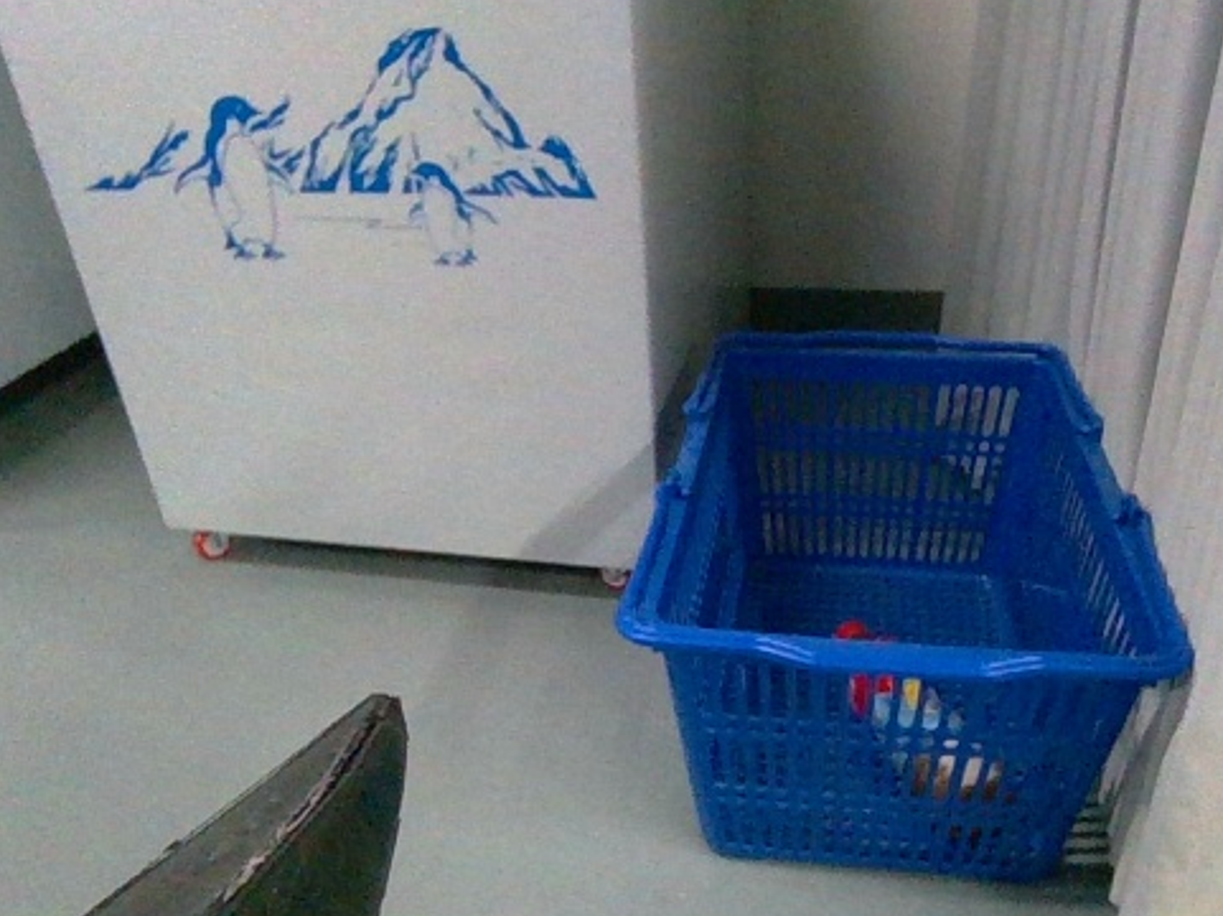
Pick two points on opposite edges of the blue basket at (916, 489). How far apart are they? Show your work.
Real span ~ 32.6 cm
Edge pixels: (632, 577), (1184, 626)
Apparent span = sqrt((1184 - 632)**2 + (626 - 577)**2) = 554 px
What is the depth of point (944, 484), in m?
0.95
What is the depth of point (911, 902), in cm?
71.1
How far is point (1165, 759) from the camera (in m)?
0.59
